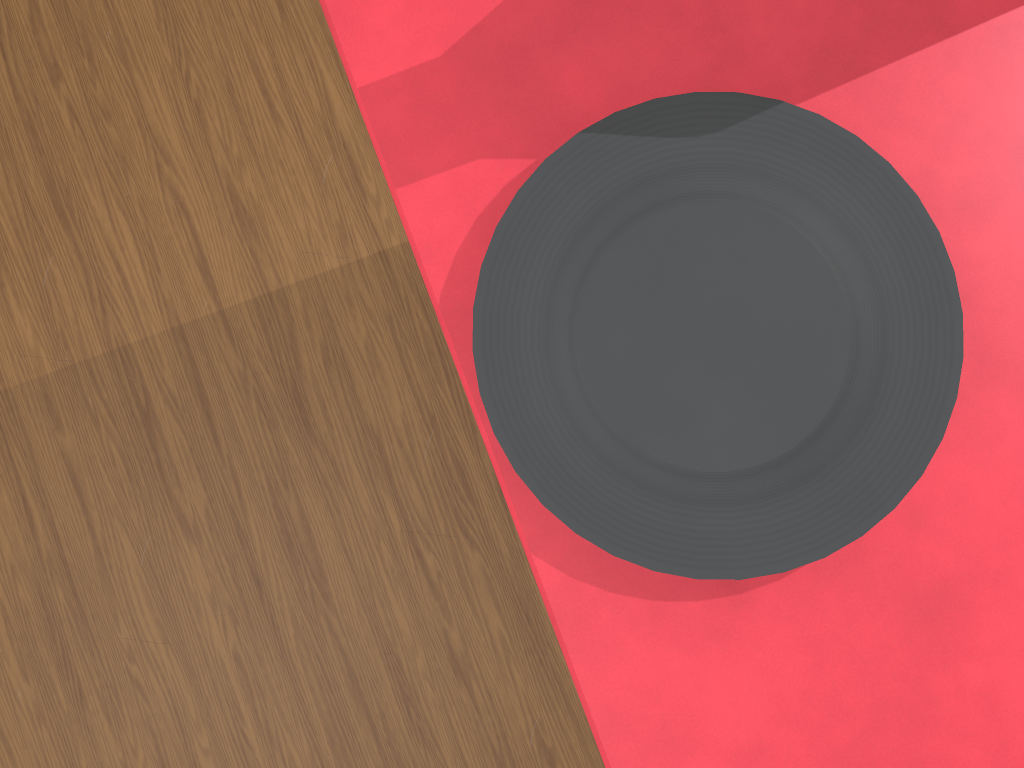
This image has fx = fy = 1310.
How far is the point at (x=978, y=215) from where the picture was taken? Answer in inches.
about 19.9 inches
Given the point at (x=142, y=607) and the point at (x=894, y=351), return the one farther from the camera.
the point at (x=142, y=607)
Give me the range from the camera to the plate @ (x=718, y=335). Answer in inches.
about 19.5 inches
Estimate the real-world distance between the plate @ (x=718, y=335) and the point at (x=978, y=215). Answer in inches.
about 4.4 inches
